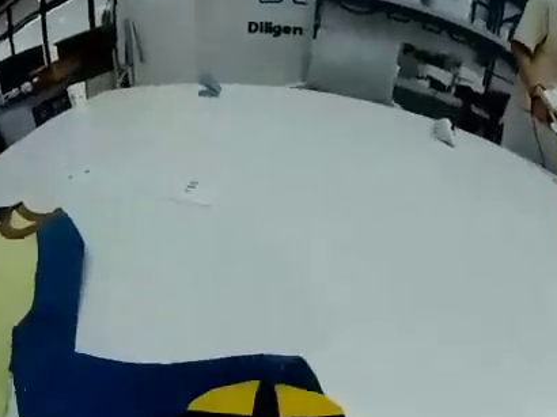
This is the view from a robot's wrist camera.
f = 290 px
- Estimate the true distance between point (376, 117) and point (378, 397). Answer in inches.
= 25.5
- does point (410, 332) sit closer to the lens than point (376, 117) does
Yes or no?
= Yes
- Find the distance between point (386, 321) and the camera. Answer in inches.
= 8.7
- How far does point (466, 375) lie from the point of view of this shot, in inches?
= 6.9
